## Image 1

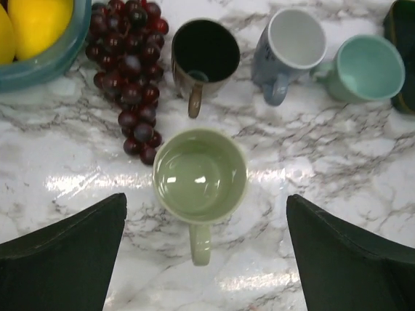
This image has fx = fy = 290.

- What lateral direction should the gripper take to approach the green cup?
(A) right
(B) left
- A
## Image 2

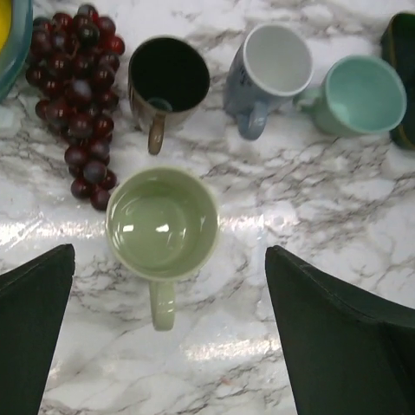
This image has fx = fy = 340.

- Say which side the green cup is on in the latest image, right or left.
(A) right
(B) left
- A
